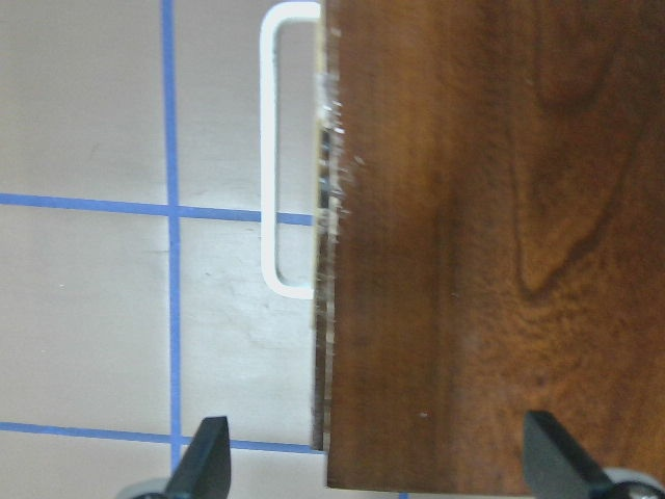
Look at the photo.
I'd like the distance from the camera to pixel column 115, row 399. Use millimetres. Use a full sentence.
The estimated depth of pixel column 115, row 399 from the camera is 481 mm.
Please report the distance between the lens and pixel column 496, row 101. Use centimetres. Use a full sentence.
Pixel column 496, row 101 lies at roughly 22.3 cm from the camera.
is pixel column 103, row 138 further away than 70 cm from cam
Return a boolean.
false
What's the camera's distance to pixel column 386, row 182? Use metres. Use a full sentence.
Pixel column 386, row 182 is at a depth of 0.231 m.
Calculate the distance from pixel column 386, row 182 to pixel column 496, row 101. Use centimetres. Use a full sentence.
The estimated distance from pixel column 496, row 101 to pixel column 386, row 182 is 6.2 cm.
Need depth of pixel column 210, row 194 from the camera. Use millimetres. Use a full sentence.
In camera coordinates, pixel column 210, row 194 has a depth of 436 mm.
